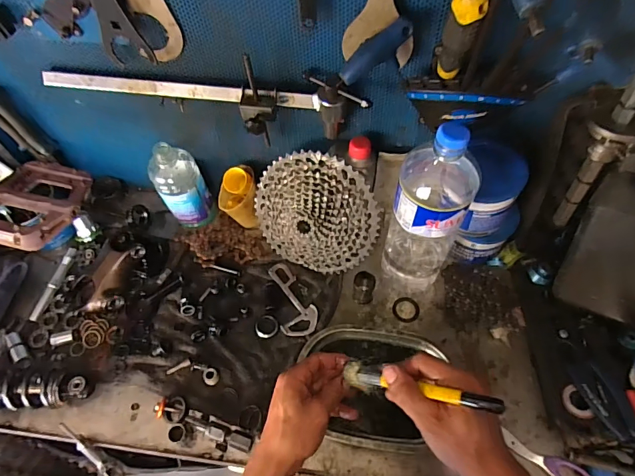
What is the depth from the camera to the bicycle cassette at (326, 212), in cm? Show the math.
Edge pixels: (255, 212), (382, 212)
Physical span across the line of sight ≈ 19.0 cm
Span in the image = 382 - 255 = 127 px
Focal length ≈ 410 px
Depth = focal length × physical span / span in the image = 410 × 19.0 / 127 = 61.3 cm
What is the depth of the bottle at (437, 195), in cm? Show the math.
Edge pixels: (463, 124), (392, 277)
Physical span across the line of sight ≈ 21.9 cm
Span in the image = √((463 - 392)² + (277 - 124)²) = 169 px
Depth = focal length × physical span / span in the image = 410 × 21.9 / 169 = 53.1 cm
